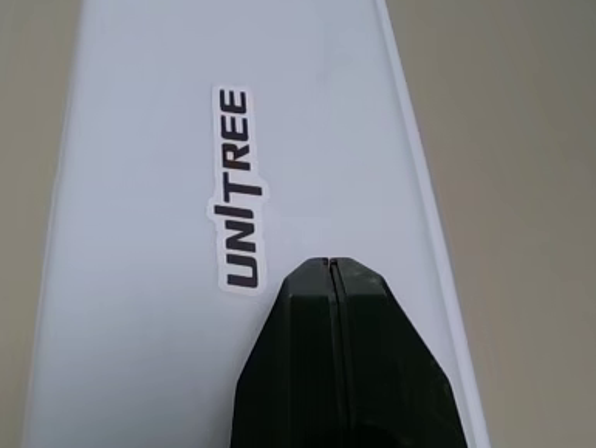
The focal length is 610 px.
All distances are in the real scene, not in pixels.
Prompt: Distance from point <364, 344> to point <50, 416>?
Response: 2.4 inches

Prompt: Distance from point <129, 107> to point <469, 340>?
Response: 3.7 inches

Prompt: Distance from point <20, 41> to point <47, 343>?
Response: 4.2 inches

Prompt: Where along the depth axis is point <469, 340>, counting from the camera?
Response: 5.4 inches

Prompt: point <364, 344> vs point <129, 107>, which is further away
Response: point <129, 107>

